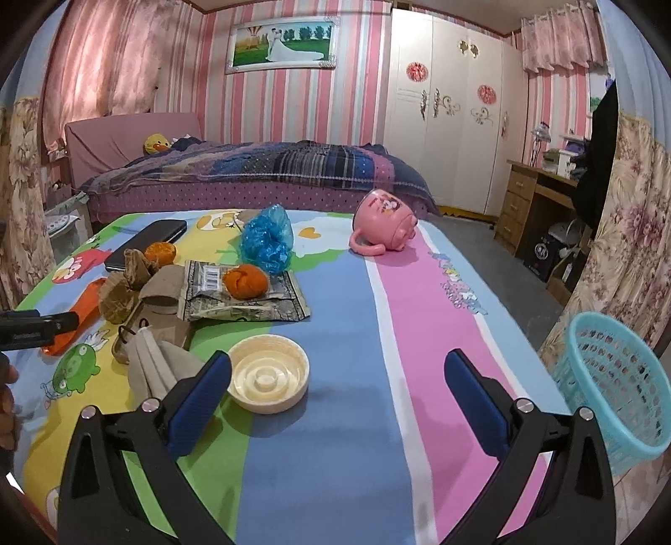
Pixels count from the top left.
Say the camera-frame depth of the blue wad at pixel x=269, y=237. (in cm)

Estimated at 29.9 centimeters.

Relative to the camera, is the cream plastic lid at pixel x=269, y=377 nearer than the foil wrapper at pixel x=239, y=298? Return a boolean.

True

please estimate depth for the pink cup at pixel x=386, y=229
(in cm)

33.7 centimeters, roughly.

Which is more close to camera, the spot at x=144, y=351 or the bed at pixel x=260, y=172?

The spot at x=144, y=351, by the look of it.

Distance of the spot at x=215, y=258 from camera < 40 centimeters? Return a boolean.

True

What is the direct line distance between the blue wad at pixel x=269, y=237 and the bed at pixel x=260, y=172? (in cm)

Roughly 87.5 centimeters in a straight line.

